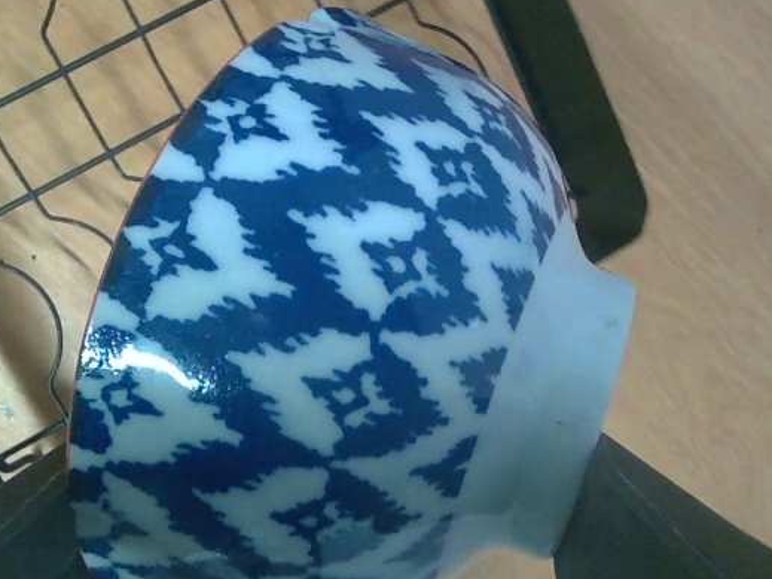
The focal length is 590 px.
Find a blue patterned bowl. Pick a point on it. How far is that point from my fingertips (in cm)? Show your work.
Where the fingertips would meet: pixel (334, 450), depth ≈ 9.5 cm
Blue patterned bowl: pixel (335, 352), depth ≈ 6.4 cm
Forward = object depth - fingertip depth = 6.4 - 9.5 = -3.1 cm
Right of the fingertips ≈ 0.0 cm
Down from the fingertips ≈ -2.2 cm
Total distance = sqrt(forward^2 + right^2 + down^2) = sqrt((-3.1)^2 + 0.0^2 + (-2.2)^2) = 3.8 cm
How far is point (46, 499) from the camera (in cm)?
6.6
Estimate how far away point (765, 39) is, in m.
0.29
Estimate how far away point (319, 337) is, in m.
0.06
